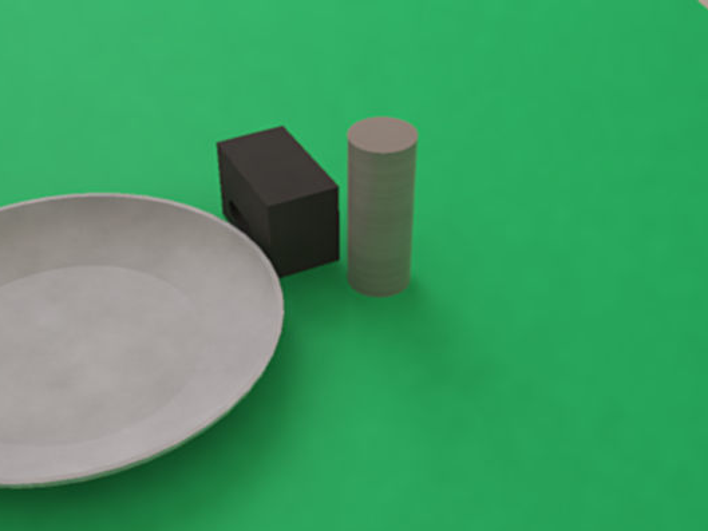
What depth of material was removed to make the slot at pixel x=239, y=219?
About 0.3 cm
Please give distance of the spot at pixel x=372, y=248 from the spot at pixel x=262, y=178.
About 6.3 cm
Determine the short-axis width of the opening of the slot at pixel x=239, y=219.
About 1.0 cm
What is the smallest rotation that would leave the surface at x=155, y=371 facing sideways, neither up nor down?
About 90 degrees
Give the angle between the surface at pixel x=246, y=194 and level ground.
About 89 degrees
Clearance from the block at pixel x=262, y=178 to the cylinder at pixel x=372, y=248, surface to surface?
About 0.8 cm
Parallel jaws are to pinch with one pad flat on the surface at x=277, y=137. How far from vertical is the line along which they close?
About 0 degrees
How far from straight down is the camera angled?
About 53 degrees
